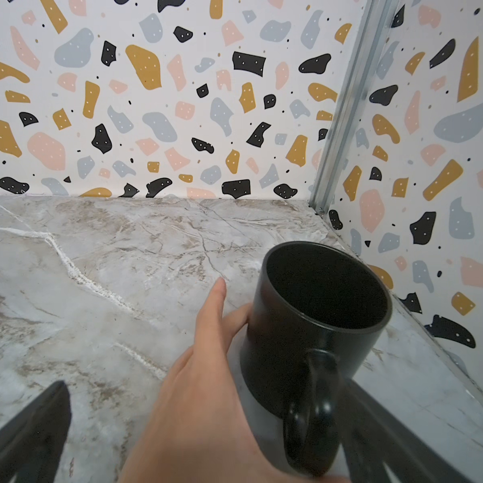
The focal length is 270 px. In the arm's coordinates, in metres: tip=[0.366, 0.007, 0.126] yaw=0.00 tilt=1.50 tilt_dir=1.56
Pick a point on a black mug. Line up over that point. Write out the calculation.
Black mug: at (315, 349)
Going straight down, the gripper lands at: (198, 449)
Offset right in the image ≈ 0.062 m
Offset up in the image ≈ 0.043 m
Image right, in the arm's axes = (cos(yaw), sin(yaw)) = (cos(0.00), sin(0.00)) = (1.000, 0.000)
Image up, in the arm's axes = (-sin(yaw), cos(yaw)) = (0.000, 1.000)
Move = offset right * image right + offset up * image up = 0.062 * (1.000, 0.000) + 0.043 * (0.000, 1.000) = (0.062, 0.043) m
New position = tip + move = (0.366, 0.007) + (0.062, 0.043) = (0.428, 0.050) m
Length of the move = sqrt(0.062^2 + 0.043^2) = 0.075 m
Already lined up (within 0.02 m)? 0.075 >= 0.02, so no
